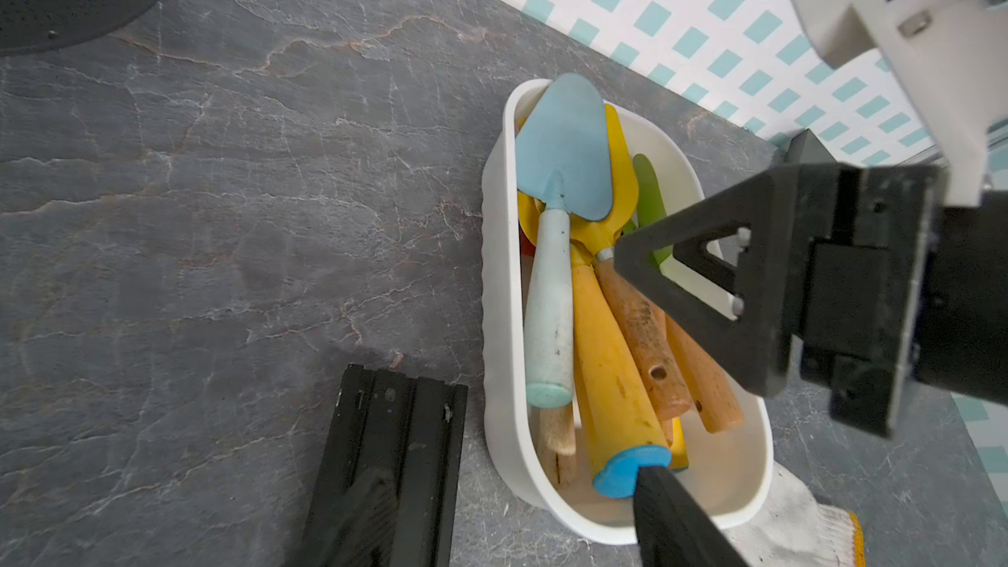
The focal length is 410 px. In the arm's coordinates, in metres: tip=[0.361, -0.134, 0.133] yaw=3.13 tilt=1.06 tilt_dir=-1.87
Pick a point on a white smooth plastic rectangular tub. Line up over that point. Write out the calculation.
White smooth plastic rectangular tub: at (727, 475)
Spot straight below the gripper: (402, 501)
Gap right in the image ≈ 0.169 m
Gap up in the image ≈ 0.013 m
Image right, in the arm's axes = (cos(yaw), sin(yaw)) = (cos(3.13), sin(3.13)) = (-1.000, 0.012)
Image up, in the arm's axes = (-sin(yaw), cos(yaw)) = (-0.012, -1.000)
Move = gap right * image right + gap up * image up = 0.169 * (-1.000, 0.012) + 0.013 * (-0.012, -1.000) = (-0.169, -0.011) m
Target = tip + move = (0.361, -0.134) + (-0.169, -0.011) = (0.192, -0.145) m
Distance to move = sqrt((-0.169)^2 + (-0.011)^2) = 0.169 m
Already lined up (within 0.02 m)? 0.169 >= 0.02, so no
